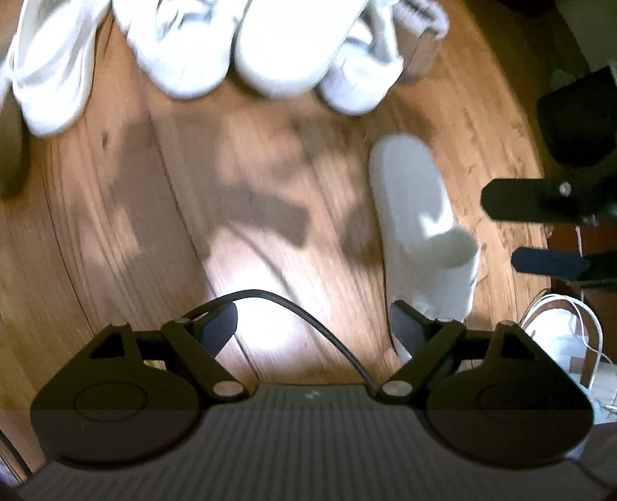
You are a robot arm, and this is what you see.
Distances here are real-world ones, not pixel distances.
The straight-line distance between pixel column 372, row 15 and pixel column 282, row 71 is 136 mm.
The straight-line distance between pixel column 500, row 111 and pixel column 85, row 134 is 618 mm.
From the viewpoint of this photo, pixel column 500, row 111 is 401 mm away.
